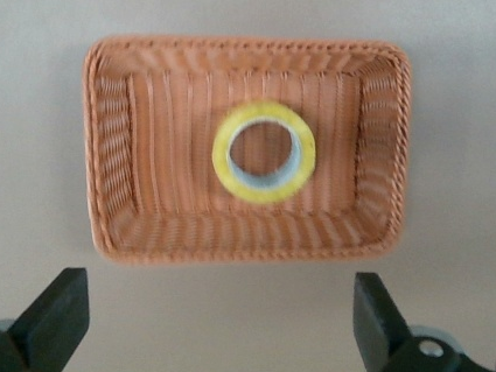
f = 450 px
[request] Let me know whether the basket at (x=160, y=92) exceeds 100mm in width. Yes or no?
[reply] Yes
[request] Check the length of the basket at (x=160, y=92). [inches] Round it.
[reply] 14
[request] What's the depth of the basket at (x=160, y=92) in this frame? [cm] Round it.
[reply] 52
